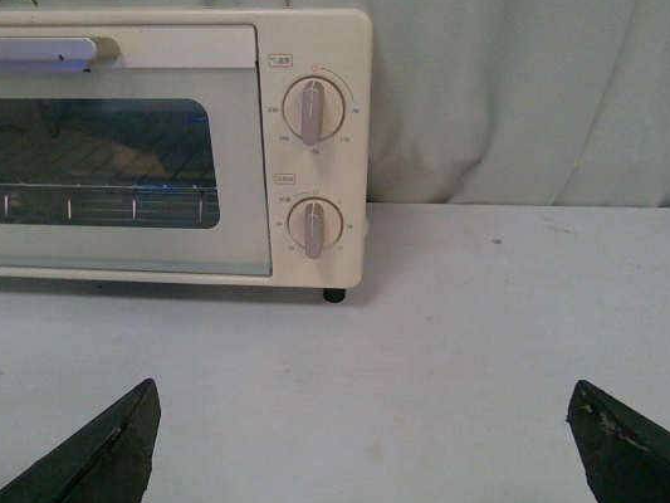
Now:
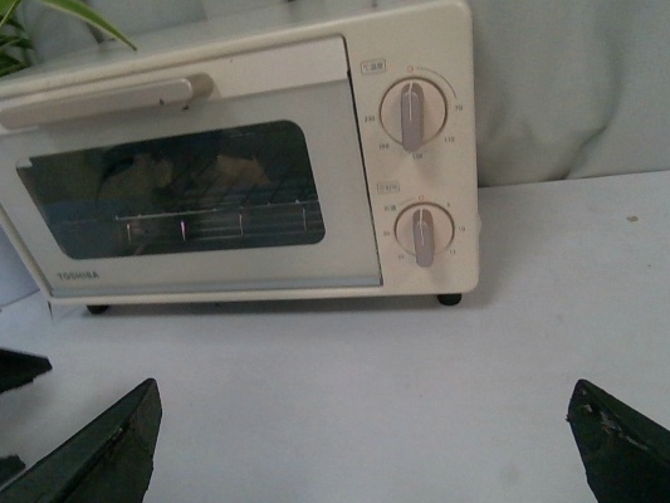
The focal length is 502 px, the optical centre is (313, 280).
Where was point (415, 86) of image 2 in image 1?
[317, 84]
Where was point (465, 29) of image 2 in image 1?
[366, 39]
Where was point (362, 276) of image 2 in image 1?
[252, 264]
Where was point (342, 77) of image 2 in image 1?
[250, 65]
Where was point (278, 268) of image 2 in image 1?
[169, 250]
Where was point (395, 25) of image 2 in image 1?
[303, 25]
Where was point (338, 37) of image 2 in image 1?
[250, 26]
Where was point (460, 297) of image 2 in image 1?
[344, 293]
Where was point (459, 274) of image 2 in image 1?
[344, 270]
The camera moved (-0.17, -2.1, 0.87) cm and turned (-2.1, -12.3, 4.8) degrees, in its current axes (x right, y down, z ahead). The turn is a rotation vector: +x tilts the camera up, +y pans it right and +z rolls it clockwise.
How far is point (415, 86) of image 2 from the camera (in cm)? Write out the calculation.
Same point in image 1: (317, 84)
Lens distortion: small
Without the rotation = (317, 84) rotated by (2.1, 12.3, -4.8) degrees = (409, 54)
Shift in y = 54 − 86 = -32 px
Pixels from centre = 54 − 280 = -226 px
Depth = (focal length × move down − pixels from centre × move ahead) / shift = (502 × (-2.1) − (-226) × 0.87) / (-32) = (-1054.2 − (-196.62)) / (-32) = -857.58 / (-32) = 26.8 cm
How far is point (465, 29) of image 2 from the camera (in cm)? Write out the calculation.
Same point in image 1: (366, 39)
Lens distortion: small
Without the rotation = (366, 39) rotated by (2.1, 12.3, -4.8) degrees = (458, -4)
Shift in y = -4 − 29 = -33 px
Pixels from centre = -4 − 280 = -284 px
Depth = (focal length × move down − pixels from centre × move ahead) / shift = (502 × (-2.1) − (-284) × 0.87) / (-33) = (-1054.2 − (-247.08)) / (-33) = -807.12 / (-33) = 24.5 cm
